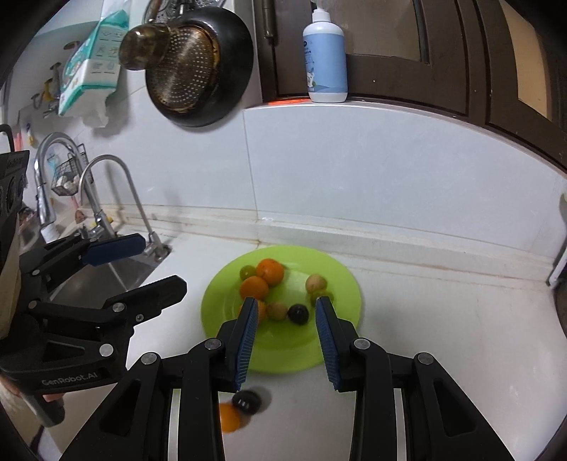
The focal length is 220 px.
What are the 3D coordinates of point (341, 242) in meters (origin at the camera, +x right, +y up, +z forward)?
(0.093, 0.003, 0.365)

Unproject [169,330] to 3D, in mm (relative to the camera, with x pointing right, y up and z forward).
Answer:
(-171, -127, 269)

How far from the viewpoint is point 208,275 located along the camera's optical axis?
1.188 ft

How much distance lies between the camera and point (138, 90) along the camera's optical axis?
29.7cm

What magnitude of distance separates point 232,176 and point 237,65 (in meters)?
0.197

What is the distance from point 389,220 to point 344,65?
0.250 metres

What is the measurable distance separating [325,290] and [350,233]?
115 millimetres

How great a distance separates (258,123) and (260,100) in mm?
70

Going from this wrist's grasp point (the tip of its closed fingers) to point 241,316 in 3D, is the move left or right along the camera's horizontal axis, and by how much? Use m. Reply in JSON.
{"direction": "left", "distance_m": 0.022}

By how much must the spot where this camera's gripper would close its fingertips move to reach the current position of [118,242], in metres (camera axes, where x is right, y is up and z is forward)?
(-0.134, 0.037, 0.007)

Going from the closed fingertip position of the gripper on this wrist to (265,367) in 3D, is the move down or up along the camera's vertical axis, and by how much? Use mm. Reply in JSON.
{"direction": "down", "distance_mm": 99}

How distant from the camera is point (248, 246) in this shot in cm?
41.9

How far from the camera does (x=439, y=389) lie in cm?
4.7

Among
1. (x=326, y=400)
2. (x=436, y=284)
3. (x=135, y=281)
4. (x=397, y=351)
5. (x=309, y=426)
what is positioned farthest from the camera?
(x=135, y=281)

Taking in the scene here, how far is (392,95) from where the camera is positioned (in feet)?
0.857

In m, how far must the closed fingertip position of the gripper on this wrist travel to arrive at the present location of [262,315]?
0.149

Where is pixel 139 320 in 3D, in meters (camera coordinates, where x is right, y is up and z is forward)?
(-0.078, -0.041, 0.091)

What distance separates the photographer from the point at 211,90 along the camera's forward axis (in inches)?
9.57

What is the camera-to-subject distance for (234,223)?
418 millimetres

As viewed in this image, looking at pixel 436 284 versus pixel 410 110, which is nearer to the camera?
pixel 410 110

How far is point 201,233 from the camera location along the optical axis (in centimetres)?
46.5

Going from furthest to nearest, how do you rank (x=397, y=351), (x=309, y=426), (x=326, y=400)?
(x=397, y=351)
(x=326, y=400)
(x=309, y=426)

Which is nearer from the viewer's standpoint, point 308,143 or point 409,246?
point 308,143

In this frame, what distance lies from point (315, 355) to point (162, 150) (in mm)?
463

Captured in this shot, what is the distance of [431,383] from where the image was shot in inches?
1.93

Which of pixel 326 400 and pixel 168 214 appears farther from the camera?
pixel 168 214

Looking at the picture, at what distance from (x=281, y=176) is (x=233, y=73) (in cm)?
18.5
